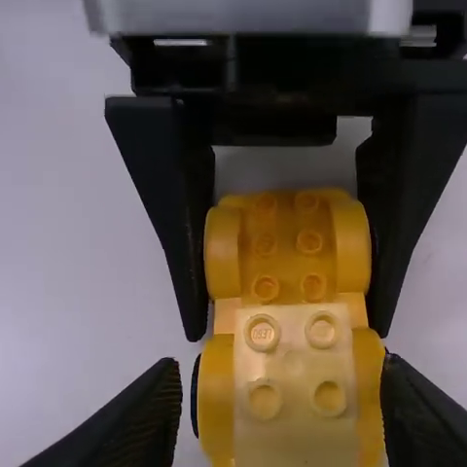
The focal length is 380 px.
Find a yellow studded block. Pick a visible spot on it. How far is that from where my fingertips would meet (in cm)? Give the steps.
Where the fingertips would meet: pixel (280, 377), depth ≈ 9.5 cm
Yellow studded block: pixel (290, 372), depth ≈ 10.6 cm
Forward = object depth - fingertip depth = 10.6 - 9.5 = 1.1 cm
Right of the fingertips ≈ 0.3 cm
Down from the fingertips ≈ 0.2 cm
Total distance = √(forward² + right² + down²) = √(1.1² + 0.3² + 0.2²) = 1.2 cm
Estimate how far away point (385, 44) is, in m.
0.10
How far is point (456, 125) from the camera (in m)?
0.10
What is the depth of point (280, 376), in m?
0.11
